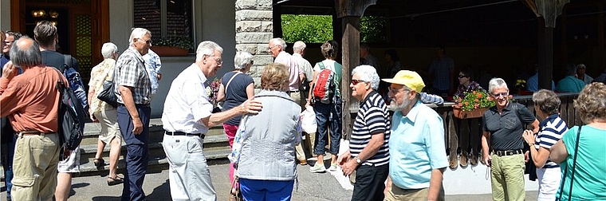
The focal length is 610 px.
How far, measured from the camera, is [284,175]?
14.0 ft

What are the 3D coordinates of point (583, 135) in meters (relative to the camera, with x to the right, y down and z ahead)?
(1.63, 0.21, 3.56)

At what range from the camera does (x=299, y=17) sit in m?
30.0

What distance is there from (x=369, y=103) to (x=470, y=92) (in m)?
2.94

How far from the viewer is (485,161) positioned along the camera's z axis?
19.9 feet

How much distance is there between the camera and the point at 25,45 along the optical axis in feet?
15.6

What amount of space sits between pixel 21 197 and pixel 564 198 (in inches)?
156

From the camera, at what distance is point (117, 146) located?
6496mm

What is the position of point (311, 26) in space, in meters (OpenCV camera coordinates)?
(0.40, -3.52, 29.17)

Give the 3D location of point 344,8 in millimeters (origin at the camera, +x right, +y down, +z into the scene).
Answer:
(506, -1113, 7395)

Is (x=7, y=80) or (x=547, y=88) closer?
(x=7, y=80)

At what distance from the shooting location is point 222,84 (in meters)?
6.32

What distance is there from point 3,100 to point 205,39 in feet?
17.0

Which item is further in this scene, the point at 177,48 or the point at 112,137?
the point at 177,48

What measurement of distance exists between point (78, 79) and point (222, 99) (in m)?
1.44

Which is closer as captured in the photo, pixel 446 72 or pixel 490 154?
pixel 490 154

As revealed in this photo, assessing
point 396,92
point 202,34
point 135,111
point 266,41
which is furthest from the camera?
point 202,34

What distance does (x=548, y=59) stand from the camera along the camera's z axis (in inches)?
358

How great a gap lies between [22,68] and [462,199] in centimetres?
523

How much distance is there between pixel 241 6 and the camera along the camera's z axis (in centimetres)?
800

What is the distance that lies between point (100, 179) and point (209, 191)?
8.54ft

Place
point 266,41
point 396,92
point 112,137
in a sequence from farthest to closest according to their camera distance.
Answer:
1. point 266,41
2. point 112,137
3. point 396,92

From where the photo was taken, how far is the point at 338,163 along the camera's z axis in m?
5.12
